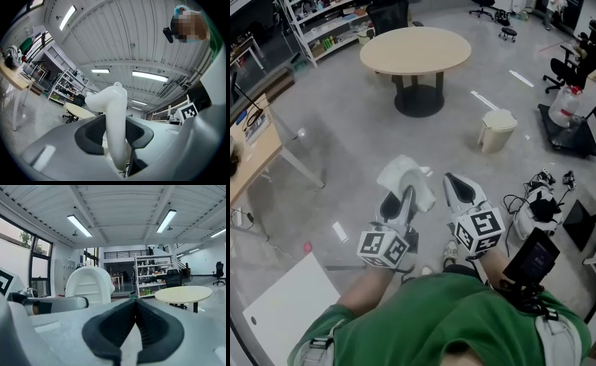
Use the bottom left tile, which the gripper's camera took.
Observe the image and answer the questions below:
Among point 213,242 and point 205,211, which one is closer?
point 205,211

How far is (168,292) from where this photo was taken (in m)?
1.339

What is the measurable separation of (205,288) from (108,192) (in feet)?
8.877

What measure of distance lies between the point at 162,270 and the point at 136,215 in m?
2.615

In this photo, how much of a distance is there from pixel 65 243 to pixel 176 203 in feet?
15.511

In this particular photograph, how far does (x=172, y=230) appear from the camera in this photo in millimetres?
2622

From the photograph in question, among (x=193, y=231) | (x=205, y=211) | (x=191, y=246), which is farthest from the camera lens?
(x=191, y=246)

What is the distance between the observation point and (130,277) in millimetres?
5647

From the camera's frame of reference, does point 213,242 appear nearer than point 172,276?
No

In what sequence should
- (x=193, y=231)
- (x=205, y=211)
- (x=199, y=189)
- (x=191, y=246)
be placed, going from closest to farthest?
1. (x=199, y=189)
2. (x=205, y=211)
3. (x=193, y=231)
4. (x=191, y=246)

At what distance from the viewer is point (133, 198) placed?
1353 mm

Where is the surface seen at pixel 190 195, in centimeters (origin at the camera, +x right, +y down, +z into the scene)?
(169.7, -183.7, 78.8)

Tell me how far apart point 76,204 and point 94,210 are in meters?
0.612

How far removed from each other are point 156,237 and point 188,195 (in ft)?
8.854

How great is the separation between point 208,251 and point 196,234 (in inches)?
72.94

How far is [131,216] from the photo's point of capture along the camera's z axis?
209.8 cm

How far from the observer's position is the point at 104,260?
18.689 feet

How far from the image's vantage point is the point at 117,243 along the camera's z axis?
393.5 cm

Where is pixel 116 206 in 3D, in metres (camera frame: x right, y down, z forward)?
(-0.018, -1.739, 1.697)

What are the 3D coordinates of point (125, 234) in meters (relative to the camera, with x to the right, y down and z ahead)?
(0.497, -1.785, 3.333)

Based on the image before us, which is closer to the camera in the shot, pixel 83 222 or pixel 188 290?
pixel 188 290

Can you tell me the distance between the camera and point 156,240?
3552 mm

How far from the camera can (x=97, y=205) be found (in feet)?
5.530
